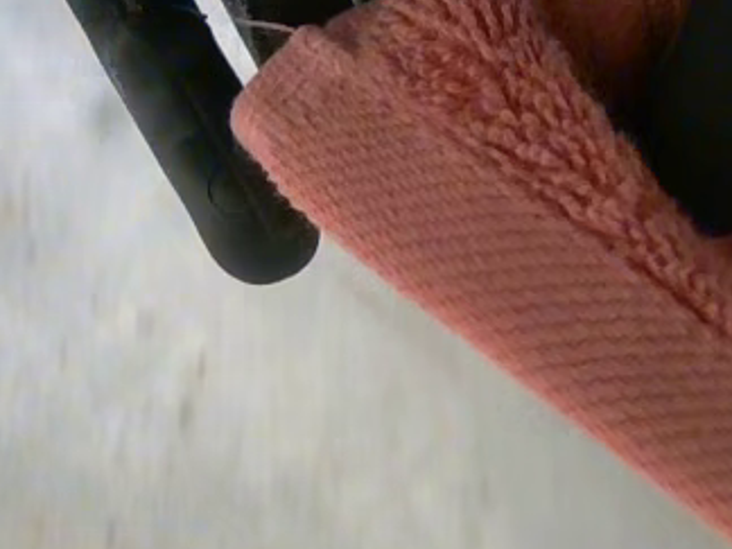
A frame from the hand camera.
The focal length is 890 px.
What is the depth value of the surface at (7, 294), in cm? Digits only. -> 80.6
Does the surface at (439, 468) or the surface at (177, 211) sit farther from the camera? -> surface at (177, 211)
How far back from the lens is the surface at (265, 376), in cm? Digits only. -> 73.4
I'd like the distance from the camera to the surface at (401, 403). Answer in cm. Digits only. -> 70.4
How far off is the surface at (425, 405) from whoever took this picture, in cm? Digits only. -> 69.9
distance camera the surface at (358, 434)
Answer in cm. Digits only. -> 69.9
